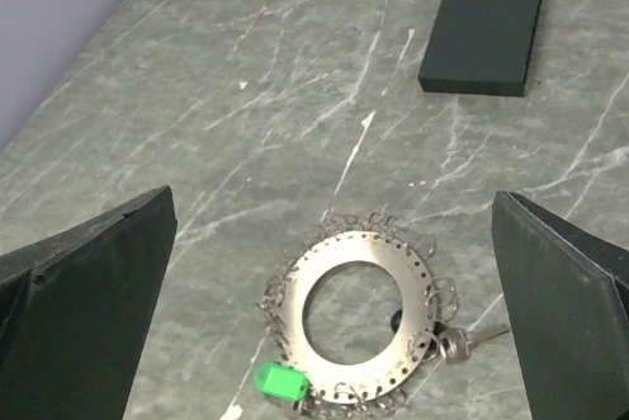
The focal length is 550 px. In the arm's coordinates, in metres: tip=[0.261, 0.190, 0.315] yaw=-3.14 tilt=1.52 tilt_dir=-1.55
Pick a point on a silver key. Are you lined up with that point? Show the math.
Silver key: at (458, 340)
Going straight down, the gripper lands at: (498, 414)
Gap right in the image: about -0.022 m
Gap up in the image: about 0.051 m
Image right, in the arm's axes = (cos(yaw), sin(yaw)) = (cos(-3.14), sin(-3.14)) = (-1.000, -0.002)
Image up, in the arm's axes = (-sin(yaw), cos(yaw)) = (0.002, -1.000)
Move = gap right * image right + gap up * image up = -0.022 * (-1.000, -0.002) + 0.051 * (0.002, -1.000) = (0.022, -0.051) m
Goal = tip + move = (0.261, 0.190) + (0.022, -0.051) = (0.283, 0.139) m
Distance to move = sqrt(0.022^2 + (-0.051)^2) = 0.056 m
Lined up (within 0.02 m)? 0.056 >= 0.02, so no
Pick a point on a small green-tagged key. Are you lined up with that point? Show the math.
Small green-tagged key: at (279, 380)
Going straight down, the gripper lands at: (498, 414)
Gap right in the image: about -0.162 m
Gap up in the image: about 0.030 m
Image right, in the arm's axes = (cos(yaw), sin(yaw)) = (cos(-3.14), sin(-3.14)) = (-1.000, -0.002)
Image up, in the arm's axes = (-sin(yaw), cos(yaw)) = (0.002, -1.000)
Move = gap right * image right + gap up * image up = -0.162 * (-1.000, -0.002) + 0.030 * (0.002, -1.000) = (0.162, -0.030) m
Goal = tip + move = (0.261, 0.190) + (0.162, -0.030) = (0.423, 0.160) m
Distance to move = sqrt(0.162^2 + (-0.030)^2) = 0.165 m
Lined up (within 0.02 m)? 0.165 >= 0.02, so no
